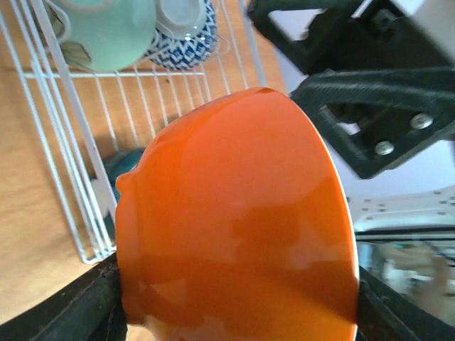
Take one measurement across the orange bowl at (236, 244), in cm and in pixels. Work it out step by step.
Real span ~ 6.7 cm
Opposite edges: (116, 214), (348, 214)
Span in pixels = 348 - 116 = 232 px
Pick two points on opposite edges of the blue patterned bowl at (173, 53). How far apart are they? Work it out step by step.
Real span ~ 9.6 cm
Opposite edges: (154, 62), (216, 22)
Span in pixels = sqrt((216 - 154)**2 + (62 - 22)**2) = 74 px
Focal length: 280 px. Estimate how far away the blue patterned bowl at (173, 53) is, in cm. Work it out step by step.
Depth = focal length * real span / span in pixels = 280 * 9.6 / 74 = 36.3 cm
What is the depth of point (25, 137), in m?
0.260
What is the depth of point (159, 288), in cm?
7.6
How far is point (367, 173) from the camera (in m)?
0.157
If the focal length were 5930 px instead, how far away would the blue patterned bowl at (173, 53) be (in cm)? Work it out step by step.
Depth = focal length * real span / span in pixels = 5930 * 9.6 / 74 = 769.3 cm
